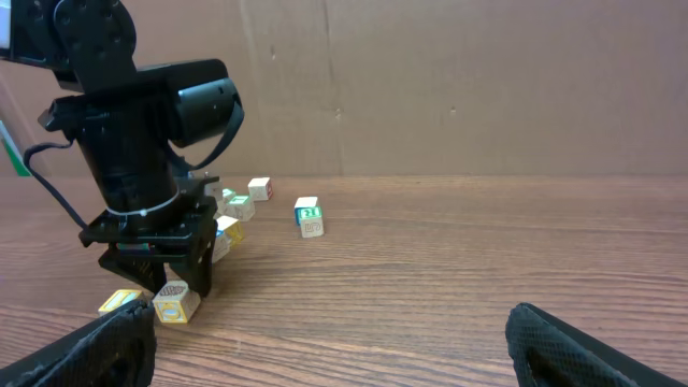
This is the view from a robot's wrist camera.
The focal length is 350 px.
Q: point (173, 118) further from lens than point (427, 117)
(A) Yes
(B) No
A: (B)
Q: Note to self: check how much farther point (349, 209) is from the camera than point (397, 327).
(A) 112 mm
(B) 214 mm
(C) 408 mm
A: (B)
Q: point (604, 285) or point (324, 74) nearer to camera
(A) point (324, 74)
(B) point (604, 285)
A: (B)
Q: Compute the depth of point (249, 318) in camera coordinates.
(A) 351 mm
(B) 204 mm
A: (A)
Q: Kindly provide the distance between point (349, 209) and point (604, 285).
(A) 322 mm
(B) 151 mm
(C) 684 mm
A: (A)
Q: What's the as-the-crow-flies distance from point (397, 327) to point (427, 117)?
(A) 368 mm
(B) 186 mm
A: (A)
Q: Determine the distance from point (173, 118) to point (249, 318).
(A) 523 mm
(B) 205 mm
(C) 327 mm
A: (B)
